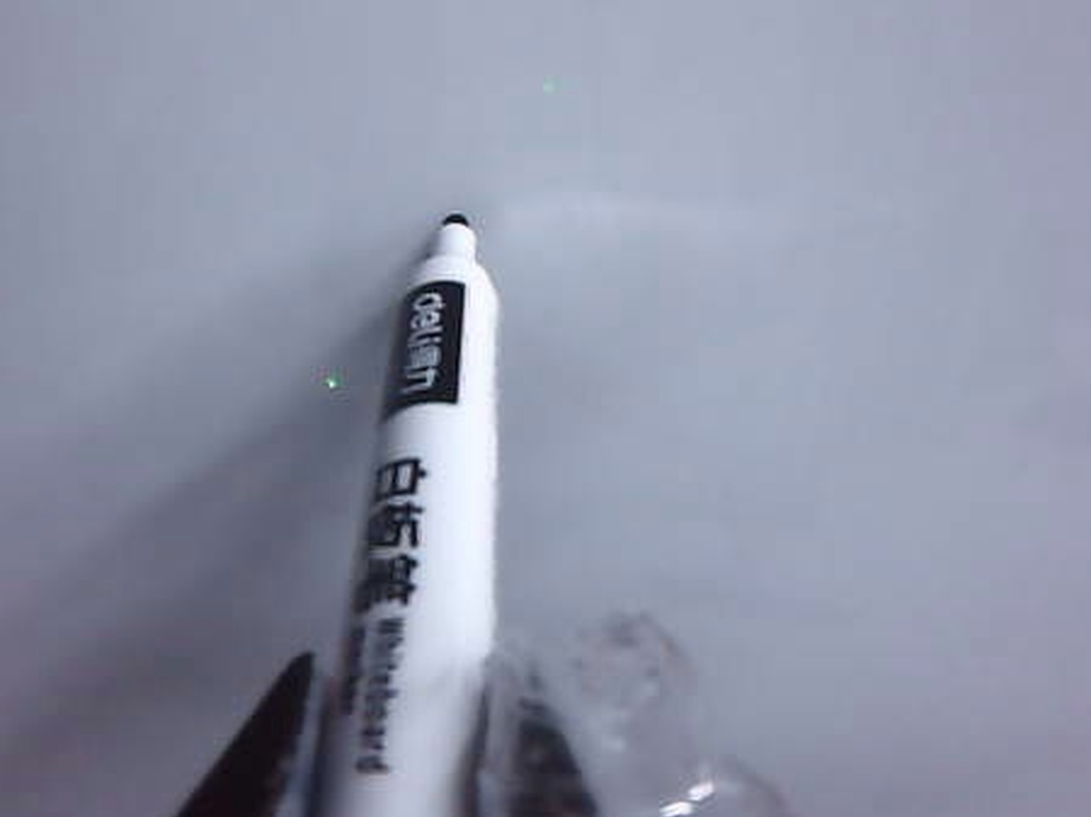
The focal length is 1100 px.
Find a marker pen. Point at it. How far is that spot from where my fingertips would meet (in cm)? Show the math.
Where the fingertips would meet: at (415, 675), depth ≈ 9.6 cm
Marker pen: at (403, 699), depth ≈ 9.1 cm
Forward = object depth - fingertip depth = 9.1 - 9.6 = -0.5 cm
Right of the fingertips ≈ -0.1 cm
Down from the fingertips ≈ 0.0 cm
Total distance = √(forward² + right² + down²) = √((-0.5)² + (-0.1)² + 0.0²) = 0.5 cm
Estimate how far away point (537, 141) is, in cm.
16.8
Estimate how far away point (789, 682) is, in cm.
17.5
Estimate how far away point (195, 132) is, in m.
0.179
